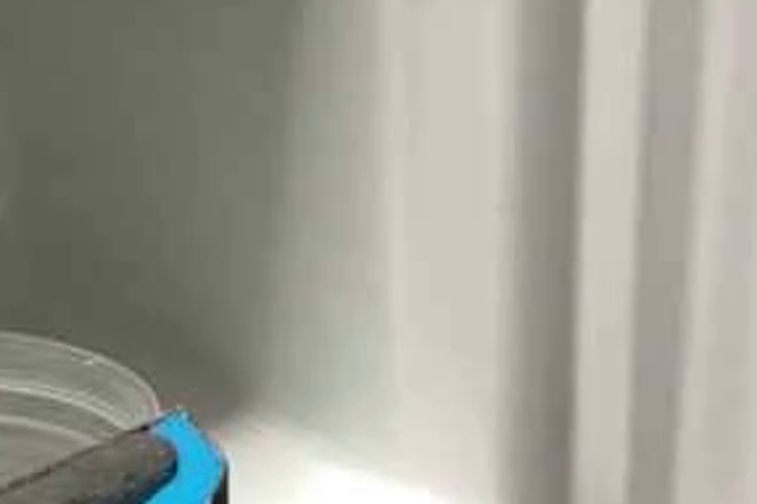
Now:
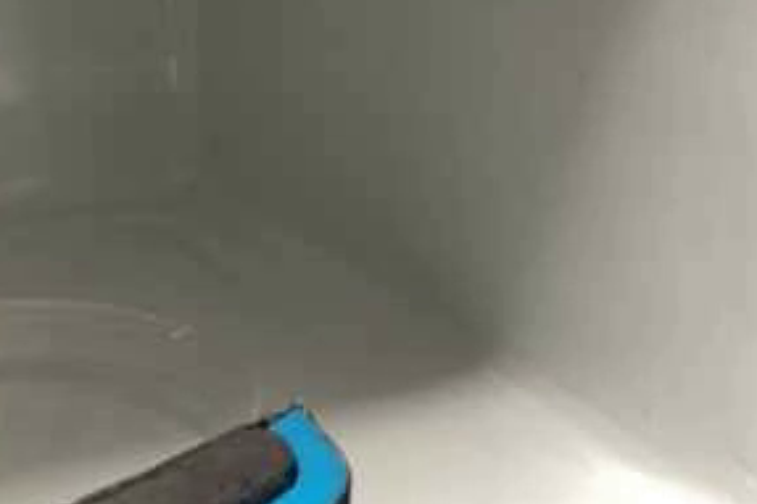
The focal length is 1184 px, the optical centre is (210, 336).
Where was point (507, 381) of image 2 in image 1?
[258, 420]
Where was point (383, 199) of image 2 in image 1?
[162, 293]
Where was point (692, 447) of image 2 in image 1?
[366, 445]
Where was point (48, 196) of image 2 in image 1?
out of view
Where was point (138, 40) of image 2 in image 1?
out of view
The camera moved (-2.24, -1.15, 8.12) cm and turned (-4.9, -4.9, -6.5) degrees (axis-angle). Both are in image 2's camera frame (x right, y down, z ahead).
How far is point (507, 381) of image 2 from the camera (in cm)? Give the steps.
In image 1: (258, 420)
Lens distortion: small
Corrected for the turn = (258, 420) rotated by (4.9, 4.9, 6.5) degrees = (355, 330)
Shift in x = 355 - 507 = -152 px
Pixels from centre = 355 - 210 = 145 px
Depth = (focal length * move right - pixels from centre * move ahead) / shift = (1184 * (-2.24) - 145 * 8.12) / (-152) = (-2652.16 - 1177.4) / (-152) = -3829.56 / (-152) = 25.2 cm
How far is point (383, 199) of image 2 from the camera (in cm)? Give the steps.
In image 1: (162, 293)
Lens distortion: small
Corrected for the turn = (162, 293) rotated by (4.9, 4.9, 6.5) degrees = (274, 192)
Shift in x = 274 - 383 = -109 px
Pixels from centre = 274 - 210 = 64 px
Depth = (focal length * move right - pixels from centre * move ahead) / shift = (1184 * (-2.24) - 64 * 8.12) / (-109) = (-2652.16 - 519.68) / (-109) = -3171.84 / (-109) = 29.1 cm
